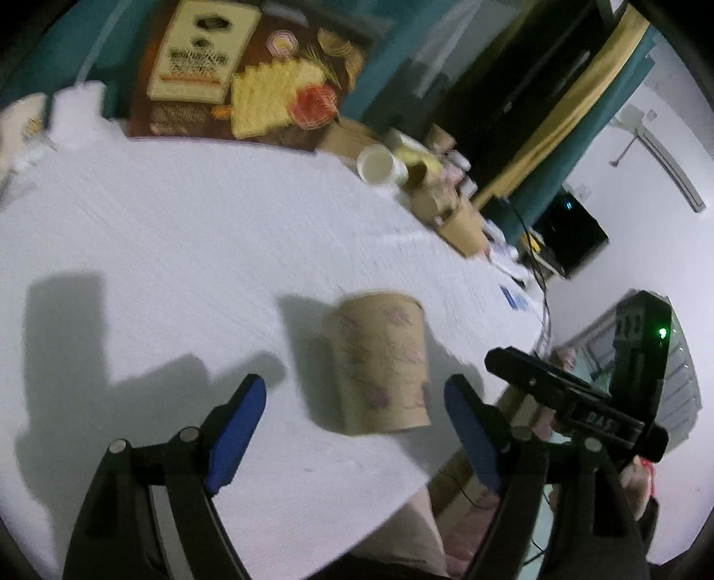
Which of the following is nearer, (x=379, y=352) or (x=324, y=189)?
(x=379, y=352)

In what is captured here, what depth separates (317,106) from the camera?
367 millimetres

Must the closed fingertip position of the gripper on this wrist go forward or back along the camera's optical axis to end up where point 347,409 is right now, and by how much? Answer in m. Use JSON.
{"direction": "forward", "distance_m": 0.034}

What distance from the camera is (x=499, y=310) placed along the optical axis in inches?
17.00

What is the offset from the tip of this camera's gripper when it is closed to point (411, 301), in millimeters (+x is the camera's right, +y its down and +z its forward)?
(39, -37, 52)

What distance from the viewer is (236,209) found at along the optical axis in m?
0.26

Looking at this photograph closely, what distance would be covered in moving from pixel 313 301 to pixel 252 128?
0.32m

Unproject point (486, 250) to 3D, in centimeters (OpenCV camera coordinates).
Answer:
(29.5, -11.9, 55.3)

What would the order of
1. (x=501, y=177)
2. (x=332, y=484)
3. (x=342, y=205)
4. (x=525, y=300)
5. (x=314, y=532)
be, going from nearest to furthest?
(x=314, y=532) → (x=332, y=484) → (x=342, y=205) → (x=525, y=300) → (x=501, y=177)

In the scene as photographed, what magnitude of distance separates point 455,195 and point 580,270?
178.2 centimetres

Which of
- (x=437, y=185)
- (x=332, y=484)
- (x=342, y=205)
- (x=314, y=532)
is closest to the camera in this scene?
(x=314, y=532)

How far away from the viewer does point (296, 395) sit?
18.0 cm

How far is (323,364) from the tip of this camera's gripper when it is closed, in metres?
0.08

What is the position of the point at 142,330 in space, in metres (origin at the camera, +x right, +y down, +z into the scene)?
(-0.143, 0.018, 0.144)

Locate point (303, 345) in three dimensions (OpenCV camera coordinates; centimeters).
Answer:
(-3.9, 3.2, 20.9)

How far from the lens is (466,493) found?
33.96 inches

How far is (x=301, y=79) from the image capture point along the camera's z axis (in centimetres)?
31.0

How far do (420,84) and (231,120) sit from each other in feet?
4.10

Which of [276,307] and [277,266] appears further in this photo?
[277,266]

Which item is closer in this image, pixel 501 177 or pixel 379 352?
pixel 379 352

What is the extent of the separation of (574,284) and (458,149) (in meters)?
1.46

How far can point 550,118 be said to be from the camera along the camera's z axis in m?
0.70

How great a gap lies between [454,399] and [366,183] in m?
0.45

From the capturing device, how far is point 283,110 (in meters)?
0.34

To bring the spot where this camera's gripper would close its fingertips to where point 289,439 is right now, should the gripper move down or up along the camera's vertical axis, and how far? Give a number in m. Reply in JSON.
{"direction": "down", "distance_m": 0.052}

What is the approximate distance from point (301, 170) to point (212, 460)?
1.359 feet

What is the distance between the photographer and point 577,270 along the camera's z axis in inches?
58.04
